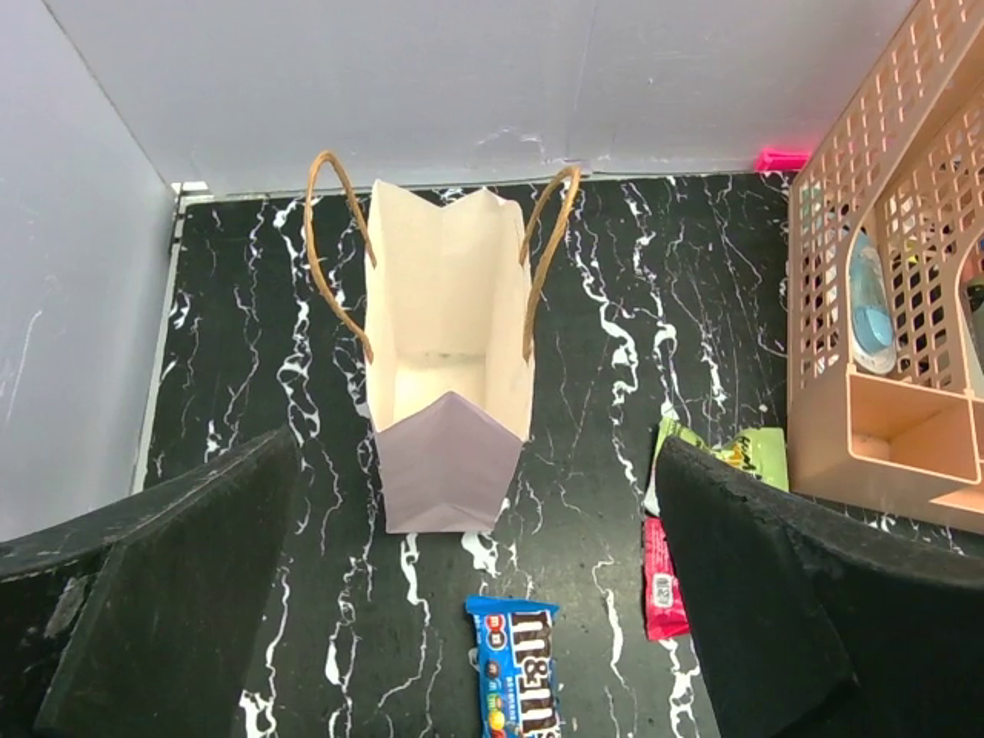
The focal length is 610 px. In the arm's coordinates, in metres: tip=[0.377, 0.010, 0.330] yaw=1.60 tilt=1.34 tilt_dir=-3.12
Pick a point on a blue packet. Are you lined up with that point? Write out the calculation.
Blue packet: at (514, 629)
Spot straight below the gripper: (463, 599)
Error right in the image ≈ 0.033 m
Error up in the image ≈ -0.022 m
Image right, in the arm's axes = (cos(yaw), sin(yaw)) = (cos(1.60), sin(1.60)) = (-0.029, 1.000)
Image up, in the arm's axes = (-sin(yaw), cos(yaw)) = (-1.000, -0.029)
Move = error right × image right + error up × image up = 0.033 × (-0.029, 1.000) + (-0.022) × (-1.000, -0.029) = (0.021, 0.034) m
New position = tip + move = (0.377, 0.010) + (0.021, 0.034) = (0.398, 0.044) m
Distance to move = √(0.021² + 0.034²) = 0.040 m
Lined up (within 0.02 m)? 0.040 ≥ 0.02, so no
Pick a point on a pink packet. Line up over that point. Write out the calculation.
Pink packet: at (664, 603)
Spot straight below the gripper: (463, 599)
Error right in the image ≈ 0.142 m
Error up in the image ≈ -0.002 m
Image right, in the arm's axes = (cos(yaw), sin(yaw)) = (cos(1.60), sin(1.60)) = (-0.029, 1.000)
Image up, in the arm's axes = (-sin(yaw), cos(yaw)) = (-1.000, -0.029)
Move = error right × image right + error up × image up = 0.142 × (-0.029, 1.000) + (-0.002) × (-1.000, -0.029) = (-0.002, 0.142) m
New position = tip + move = (0.377, 0.010) + (-0.002, 0.142) = (0.375, 0.152) m
Distance to move = √((-0.002)² + 0.142²) = 0.142 m
Lined up before moving (within 0.02 m)? 0.142 ≥ 0.02, so no
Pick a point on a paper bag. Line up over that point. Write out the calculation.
Paper bag: at (452, 295)
Spot straight below the gripper: (463, 599)
Error right in the image ≈ -0.012 m
Error up in the image ≈ 0.179 m
Image right, in the arm's axes = (cos(yaw), sin(yaw)) = (cos(1.60), sin(1.60)) = (-0.029, 1.000)
Image up, in the arm's axes = (-sin(yaw), cos(yaw)) = (-1.000, -0.029)
Move = error right × image right + error up × image up = -0.012 × (-0.029, 1.000) + 0.179 × (-1.000, -0.029) = (-0.179, -0.017) m
New position = tip + move = (0.377, 0.010) + (-0.179, -0.017) = (0.198, -0.007) m
Distance to move = √((-0.179)² + (-0.017)²) = 0.180 m
Lined up before moving (within 0.02 m)? 0.180 ≥ 0.02, so no
